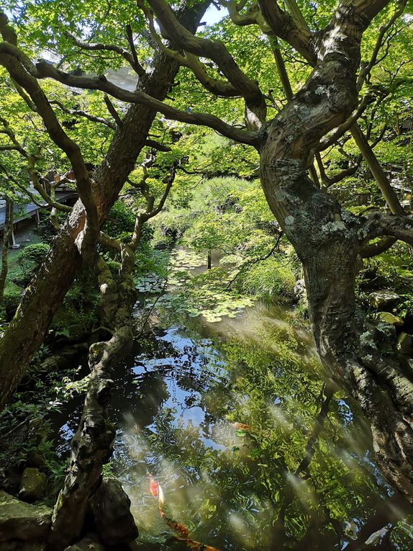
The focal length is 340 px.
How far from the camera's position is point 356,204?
28.2 ft

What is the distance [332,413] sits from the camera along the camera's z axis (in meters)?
5.51

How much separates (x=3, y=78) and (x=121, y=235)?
11.6 feet

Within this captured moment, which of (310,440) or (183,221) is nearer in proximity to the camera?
(310,440)

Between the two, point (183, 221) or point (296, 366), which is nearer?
point (296, 366)

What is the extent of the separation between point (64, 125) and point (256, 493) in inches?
291

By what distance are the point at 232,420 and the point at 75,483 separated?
3305 mm

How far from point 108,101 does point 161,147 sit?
2.19 ft

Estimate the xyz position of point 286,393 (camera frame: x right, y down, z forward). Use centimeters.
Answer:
(145, 214, 611)

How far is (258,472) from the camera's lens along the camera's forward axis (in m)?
4.43

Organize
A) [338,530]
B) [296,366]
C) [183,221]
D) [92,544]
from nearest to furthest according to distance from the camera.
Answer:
[92,544] → [338,530] → [296,366] → [183,221]

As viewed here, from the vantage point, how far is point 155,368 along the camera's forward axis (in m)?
7.11

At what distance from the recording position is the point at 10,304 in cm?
669

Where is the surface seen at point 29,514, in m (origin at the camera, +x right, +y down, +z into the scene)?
(-1.51, 2.03, 2.86)

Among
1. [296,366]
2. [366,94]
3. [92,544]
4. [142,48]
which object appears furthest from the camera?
[296,366]

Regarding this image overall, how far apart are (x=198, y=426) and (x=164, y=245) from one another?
11293 millimetres

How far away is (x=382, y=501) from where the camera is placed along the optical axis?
3941mm

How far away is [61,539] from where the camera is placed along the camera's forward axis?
2.83m

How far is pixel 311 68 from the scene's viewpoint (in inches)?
200

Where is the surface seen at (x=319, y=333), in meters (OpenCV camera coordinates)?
(0.55, 0.28, 1.65)

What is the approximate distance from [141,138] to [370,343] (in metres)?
3.82

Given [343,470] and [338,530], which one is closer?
[338,530]

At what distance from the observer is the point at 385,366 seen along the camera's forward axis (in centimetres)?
145
